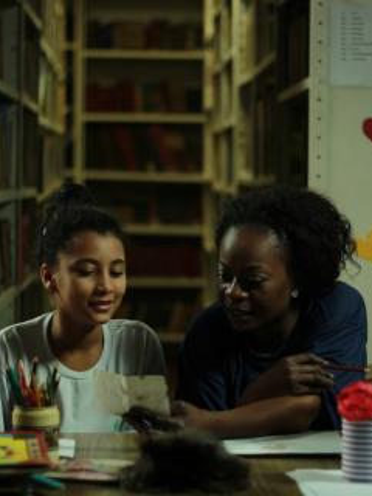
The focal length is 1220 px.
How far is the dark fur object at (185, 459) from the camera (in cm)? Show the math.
Opposite edges: (122, 470), (250, 473)
Real size across the line of sight ~ 16.9 cm
Size in the image = sqrt((250 - 122)**2 + (473 - 470)**2) = 128 px
Depth = focal length * real size / size in the image = 1220 * 16.9 / 128 = 161.1 cm
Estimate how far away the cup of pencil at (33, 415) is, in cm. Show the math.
Opposite edges: (49, 368), (57, 458)
Real size across the line of sight ~ 13.5 cm
Size in the image = sqrt((57 - 49)**2 + (458 - 368)**2) = 90 px
Depth = focal length * real size / size in the image = 1220 * 13.5 / 90 = 183.0 cm
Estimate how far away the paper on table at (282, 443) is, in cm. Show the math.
Opposite edges: (223, 444), (341, 443)
Real size across the line of sight ~ 19.2 cm
Size in the image = sqrt((341 - 223)**2 + (444 - 443)**2) = 118 px
Depth = focal length * real size / size in the image = 1220 * 19.2 / 118 = 198.5 cm
